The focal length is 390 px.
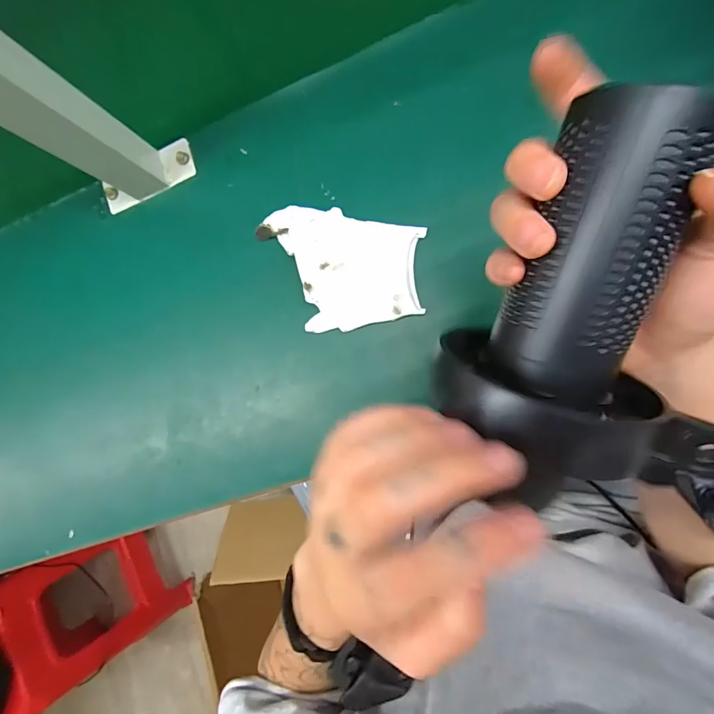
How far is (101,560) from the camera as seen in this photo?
112.9cm

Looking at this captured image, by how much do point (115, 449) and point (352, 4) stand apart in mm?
883

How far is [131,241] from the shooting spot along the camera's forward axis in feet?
1.301

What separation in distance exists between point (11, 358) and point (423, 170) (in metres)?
0.481

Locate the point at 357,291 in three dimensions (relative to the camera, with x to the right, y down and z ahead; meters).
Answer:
(0.000, -0.057, 0.340)

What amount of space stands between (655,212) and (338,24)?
89.2 centimetres

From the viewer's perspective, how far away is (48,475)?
1.415 feet

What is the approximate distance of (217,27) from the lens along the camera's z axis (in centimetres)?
70.2

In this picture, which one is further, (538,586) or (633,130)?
(538,586)

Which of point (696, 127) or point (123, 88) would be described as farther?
point (123, 88)

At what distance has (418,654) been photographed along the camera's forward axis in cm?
16.1

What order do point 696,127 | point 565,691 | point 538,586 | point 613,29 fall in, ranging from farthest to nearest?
point 613,29
point 538,586
point 565,691
point 696,127

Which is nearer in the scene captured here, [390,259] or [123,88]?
[390,259]

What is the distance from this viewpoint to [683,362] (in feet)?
0.633

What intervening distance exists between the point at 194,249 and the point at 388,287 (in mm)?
198

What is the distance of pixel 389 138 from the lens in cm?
34.4

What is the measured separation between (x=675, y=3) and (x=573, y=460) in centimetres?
38.9

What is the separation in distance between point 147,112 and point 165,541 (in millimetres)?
1140

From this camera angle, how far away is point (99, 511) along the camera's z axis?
0.406 m

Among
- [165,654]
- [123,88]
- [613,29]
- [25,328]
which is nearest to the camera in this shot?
[613,29]

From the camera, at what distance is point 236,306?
378 millimetres

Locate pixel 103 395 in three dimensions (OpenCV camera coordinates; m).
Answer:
(-0.268, 0.040, 0.417)

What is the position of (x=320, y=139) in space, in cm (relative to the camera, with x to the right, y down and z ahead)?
(-3.3, -19.4, 35.3)
